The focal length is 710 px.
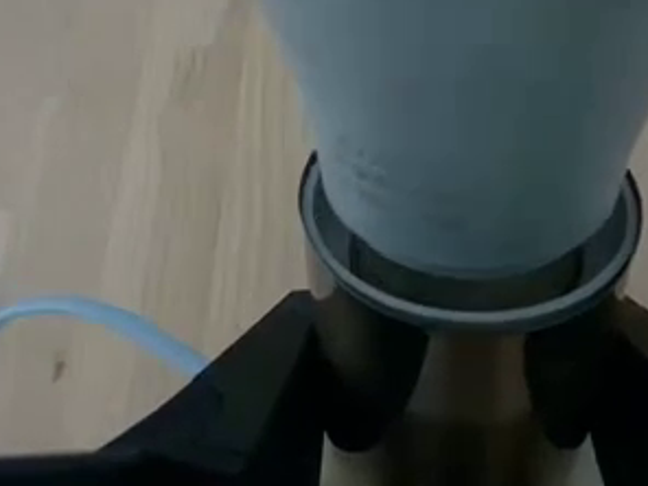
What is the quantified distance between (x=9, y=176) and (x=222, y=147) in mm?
87

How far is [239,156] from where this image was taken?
0.25 meters

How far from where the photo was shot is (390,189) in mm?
62

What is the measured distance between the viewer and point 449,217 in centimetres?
6.2

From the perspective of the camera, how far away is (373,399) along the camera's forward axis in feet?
0.27

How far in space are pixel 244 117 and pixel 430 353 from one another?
7.66 inches

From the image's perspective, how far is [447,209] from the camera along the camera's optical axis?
6.1 cm

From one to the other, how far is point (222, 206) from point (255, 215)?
0.042ft

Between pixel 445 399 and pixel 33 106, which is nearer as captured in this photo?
pixel 445 399

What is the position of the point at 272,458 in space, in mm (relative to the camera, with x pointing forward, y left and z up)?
(70, 5, -21)

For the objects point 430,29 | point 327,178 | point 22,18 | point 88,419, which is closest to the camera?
point 430,29

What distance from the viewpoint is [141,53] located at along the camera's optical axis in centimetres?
27.8

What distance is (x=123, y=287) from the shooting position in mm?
249

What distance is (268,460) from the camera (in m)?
0.07

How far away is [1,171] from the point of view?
281 mm

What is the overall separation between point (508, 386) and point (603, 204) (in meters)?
0.02

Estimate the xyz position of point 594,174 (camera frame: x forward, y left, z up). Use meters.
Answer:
(0.061, -0.024, 0.006)

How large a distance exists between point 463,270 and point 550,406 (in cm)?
2.3

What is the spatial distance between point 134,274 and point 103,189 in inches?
1.45

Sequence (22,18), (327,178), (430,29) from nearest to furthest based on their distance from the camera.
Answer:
(430,29) < (327,178) < (22,18)

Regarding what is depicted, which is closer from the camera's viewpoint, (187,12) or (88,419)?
(88,419)

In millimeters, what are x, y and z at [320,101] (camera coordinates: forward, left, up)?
(60, 0, 12)

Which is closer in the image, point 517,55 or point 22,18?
point 517,55
